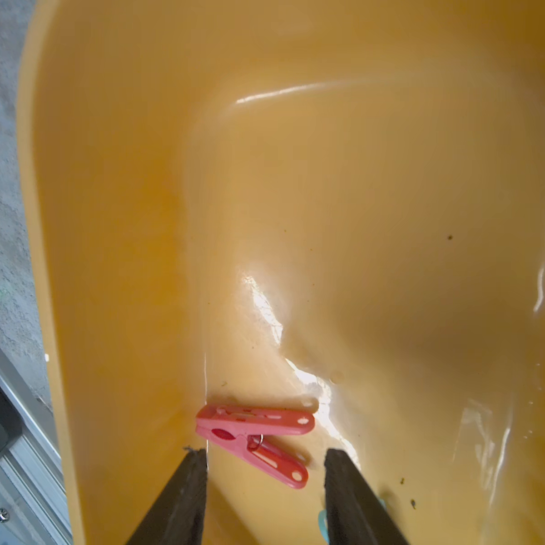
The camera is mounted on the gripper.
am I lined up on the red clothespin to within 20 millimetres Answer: No
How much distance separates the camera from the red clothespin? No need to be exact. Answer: About 143 millimetres
